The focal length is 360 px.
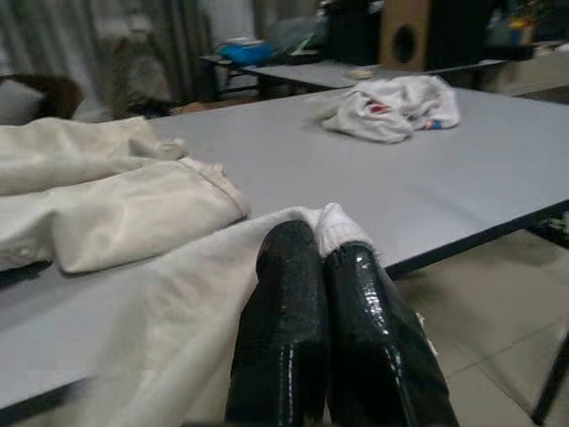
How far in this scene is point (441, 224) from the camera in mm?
347

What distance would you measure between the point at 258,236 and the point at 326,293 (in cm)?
3.5

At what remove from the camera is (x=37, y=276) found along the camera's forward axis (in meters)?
0.30

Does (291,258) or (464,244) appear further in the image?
(464,244)

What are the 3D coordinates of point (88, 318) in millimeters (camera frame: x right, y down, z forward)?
(-143, 76, 259)

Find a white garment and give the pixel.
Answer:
(178, 311)

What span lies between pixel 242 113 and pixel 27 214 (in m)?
0.51

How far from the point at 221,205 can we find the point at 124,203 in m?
0.09

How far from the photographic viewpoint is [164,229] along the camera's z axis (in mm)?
334

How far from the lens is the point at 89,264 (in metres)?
0.30

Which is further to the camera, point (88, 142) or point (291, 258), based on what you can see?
point (88, 142)

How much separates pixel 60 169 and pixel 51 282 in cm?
12.7

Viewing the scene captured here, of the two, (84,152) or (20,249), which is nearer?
(20,249)

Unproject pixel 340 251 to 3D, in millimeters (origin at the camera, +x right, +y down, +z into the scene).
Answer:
(11, 8, 77)

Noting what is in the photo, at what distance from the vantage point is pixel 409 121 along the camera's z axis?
59.8 centimetres

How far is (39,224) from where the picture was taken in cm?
28.2

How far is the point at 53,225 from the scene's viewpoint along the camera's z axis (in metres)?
0.29

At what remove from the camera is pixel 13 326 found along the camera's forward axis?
0.26m
